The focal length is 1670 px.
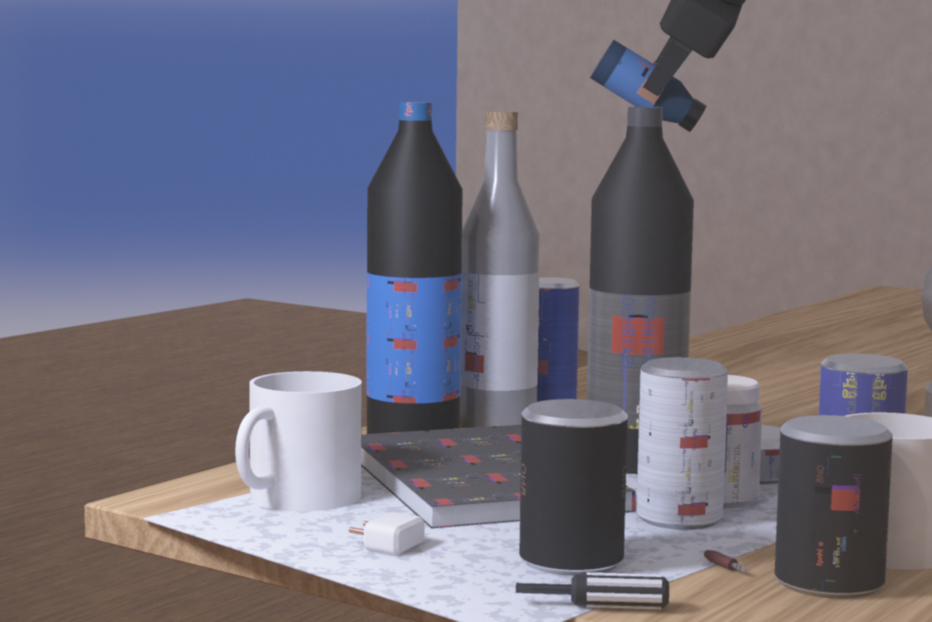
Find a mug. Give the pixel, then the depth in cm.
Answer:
[302, 441], 129.4 cm

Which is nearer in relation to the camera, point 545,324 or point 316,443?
point 316,443

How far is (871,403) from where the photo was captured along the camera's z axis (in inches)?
50.10

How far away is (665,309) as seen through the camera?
4.636 ft

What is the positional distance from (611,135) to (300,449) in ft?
16.422

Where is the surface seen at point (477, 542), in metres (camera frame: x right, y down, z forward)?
(0.008, 0.170, 1.223)

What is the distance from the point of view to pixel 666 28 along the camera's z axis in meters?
1.489

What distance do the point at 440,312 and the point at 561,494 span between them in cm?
40.9

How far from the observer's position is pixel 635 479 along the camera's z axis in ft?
4.636

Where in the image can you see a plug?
[392,533]

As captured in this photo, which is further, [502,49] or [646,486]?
[502,49]

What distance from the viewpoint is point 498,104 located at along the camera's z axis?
669.7cm

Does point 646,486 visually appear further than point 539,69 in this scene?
No

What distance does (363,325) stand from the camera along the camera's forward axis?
693.3 cm

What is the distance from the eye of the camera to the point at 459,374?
1552mm

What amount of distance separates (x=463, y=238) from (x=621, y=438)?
47.4cm

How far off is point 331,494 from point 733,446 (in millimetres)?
318

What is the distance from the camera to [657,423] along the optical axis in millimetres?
1256

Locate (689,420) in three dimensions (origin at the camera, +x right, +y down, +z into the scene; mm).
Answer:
(167, 82, 1247)
